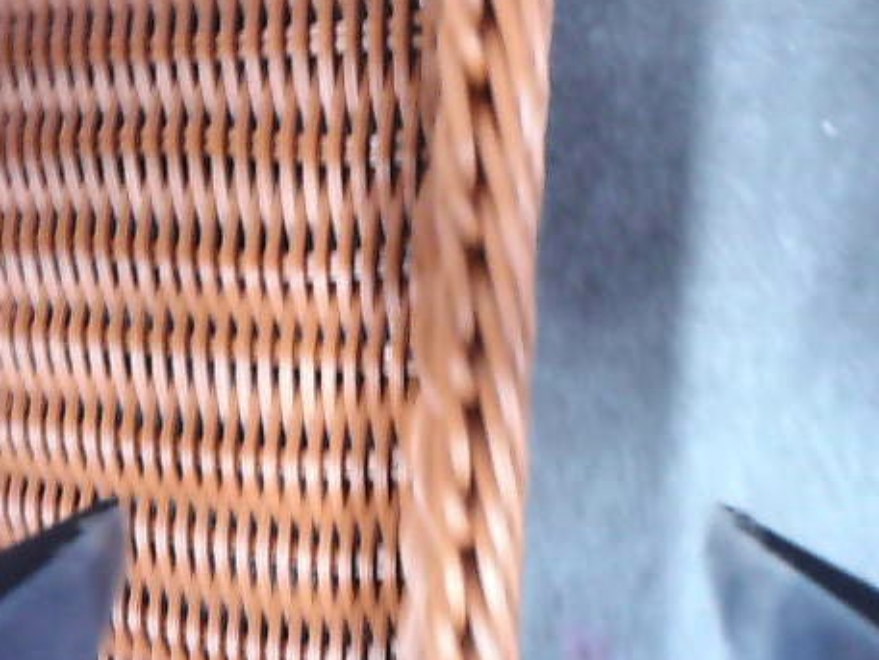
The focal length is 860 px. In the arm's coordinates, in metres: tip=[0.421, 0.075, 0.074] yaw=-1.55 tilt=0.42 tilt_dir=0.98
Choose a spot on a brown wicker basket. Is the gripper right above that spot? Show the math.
Brown wicker basket: pixel (175, 170)
Where the gripper would land: (431, 522)
Offset right in the image ≈ -0.072 m
Offset up in the image ≈ 0.058 m
Image right, in the arm's axes = (cos(yaw), sin(yaw)) = (cos(-1.55), sin(-1.55)) = (0.021, -1.000)
Image up, in the arm's axes = (-sin(yaw), cos(yaw)) = (1.000, 0.021)
Move = offset right · image right + offset up · image up = -0.072 · (0.021, -1.000) + 0.058 · (1.000, 0.021) = (0.056, 0.073) m
New position = tip + move = (0.421, 0.075) + (0.056, 0.073) = (0.477, 0.148) m
Length of the move = √(0.056² + 0.073²) = 0.092 m
Lined up (within 0.02 m)? 0.092 ≥ 0.02, so no
